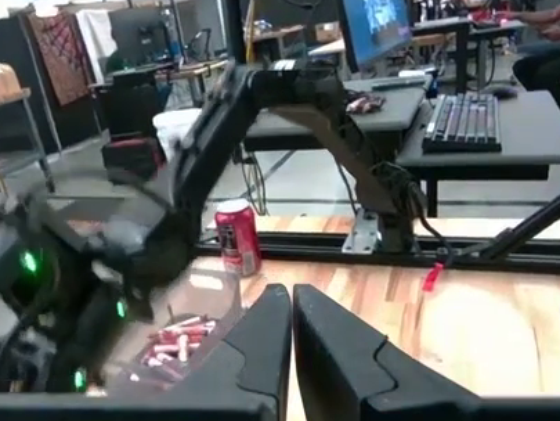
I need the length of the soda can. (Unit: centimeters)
12.6 cm.
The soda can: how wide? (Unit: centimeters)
6.2 cm.
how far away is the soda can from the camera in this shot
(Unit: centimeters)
73.4 cm.
